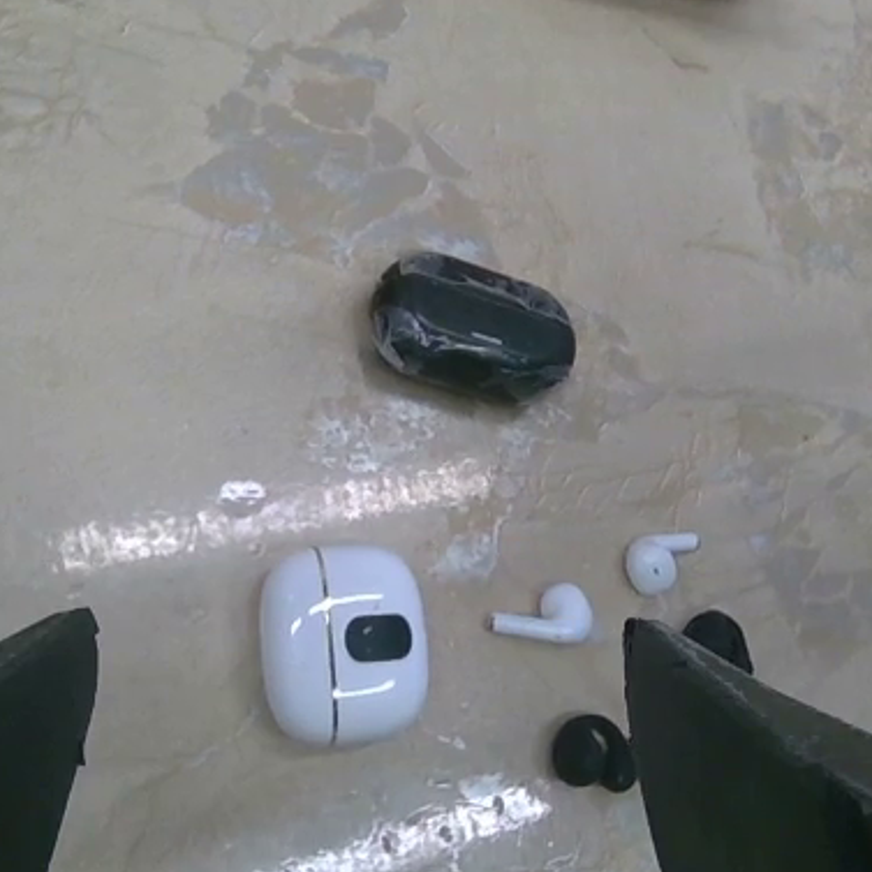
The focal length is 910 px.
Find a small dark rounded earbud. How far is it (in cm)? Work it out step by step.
Location: (588, 752)
Opposite edges: (591, 783), (602, 717)
Size in pixels = √((602 − 591)² + (783 − 717)²) = 67 px
True size ≈ 2.1 cm
Depth = focal length × true size ÷ size in pixels = 910 × 2.1 ÷ 67 = 28.5 cm
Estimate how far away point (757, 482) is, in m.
0.322
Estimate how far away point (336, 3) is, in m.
0.305
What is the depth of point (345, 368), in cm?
27.7
